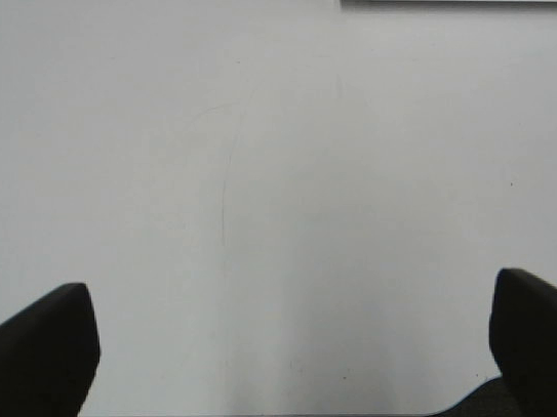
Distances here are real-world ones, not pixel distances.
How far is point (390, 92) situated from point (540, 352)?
0.354 m

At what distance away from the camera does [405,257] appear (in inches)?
14.27

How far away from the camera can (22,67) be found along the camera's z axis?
0.446 m

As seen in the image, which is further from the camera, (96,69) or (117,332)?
(96,69)

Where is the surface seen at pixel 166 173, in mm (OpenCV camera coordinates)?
(-87, -27, 396)

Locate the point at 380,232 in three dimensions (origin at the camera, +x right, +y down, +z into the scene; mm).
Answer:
(75, 17, 372)

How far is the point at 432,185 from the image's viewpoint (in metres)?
0.388

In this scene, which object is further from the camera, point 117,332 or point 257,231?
point 257,231

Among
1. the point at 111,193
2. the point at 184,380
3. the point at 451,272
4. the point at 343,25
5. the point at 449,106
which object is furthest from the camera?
the point at 343,25

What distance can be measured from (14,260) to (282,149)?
210 mm

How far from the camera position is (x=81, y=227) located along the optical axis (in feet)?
1.236

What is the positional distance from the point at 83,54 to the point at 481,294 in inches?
14.99

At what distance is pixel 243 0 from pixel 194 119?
142 millimetres

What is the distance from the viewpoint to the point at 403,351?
334 mm

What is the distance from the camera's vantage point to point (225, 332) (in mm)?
341

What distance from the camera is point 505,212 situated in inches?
14.83

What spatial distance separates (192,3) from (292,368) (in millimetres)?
343

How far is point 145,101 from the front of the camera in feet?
1.401

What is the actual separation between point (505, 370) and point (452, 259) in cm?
25.6

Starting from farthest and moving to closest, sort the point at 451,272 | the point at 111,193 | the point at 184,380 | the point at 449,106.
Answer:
the point at 449,106
the point at 111,193
the point at 451,272
the point at 184,380

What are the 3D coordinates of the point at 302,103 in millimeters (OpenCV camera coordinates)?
(20, -88, 425)

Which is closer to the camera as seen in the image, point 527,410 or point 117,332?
point 527,410

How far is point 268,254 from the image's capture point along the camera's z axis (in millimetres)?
365
